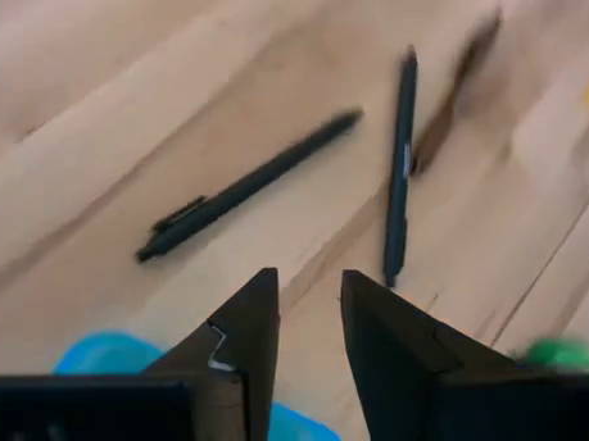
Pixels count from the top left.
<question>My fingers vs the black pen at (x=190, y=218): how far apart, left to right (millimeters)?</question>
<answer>Left by 52 mm</answer>
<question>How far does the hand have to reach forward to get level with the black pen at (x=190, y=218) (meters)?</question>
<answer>0.098 m</answer>
